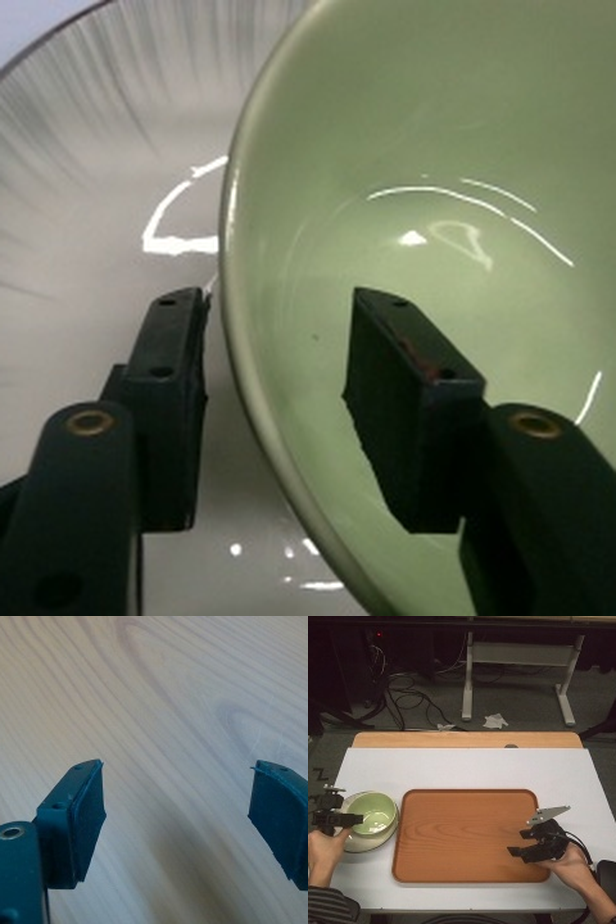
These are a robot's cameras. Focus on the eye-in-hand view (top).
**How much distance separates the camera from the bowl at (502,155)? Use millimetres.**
139 mm

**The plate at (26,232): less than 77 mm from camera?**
nope

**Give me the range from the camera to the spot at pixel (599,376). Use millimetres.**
146 mm

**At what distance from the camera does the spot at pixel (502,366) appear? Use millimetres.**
148 mm

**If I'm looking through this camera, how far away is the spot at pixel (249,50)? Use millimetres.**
139 mm

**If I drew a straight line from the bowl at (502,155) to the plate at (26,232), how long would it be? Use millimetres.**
112 mm

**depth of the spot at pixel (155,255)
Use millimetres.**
132 mm

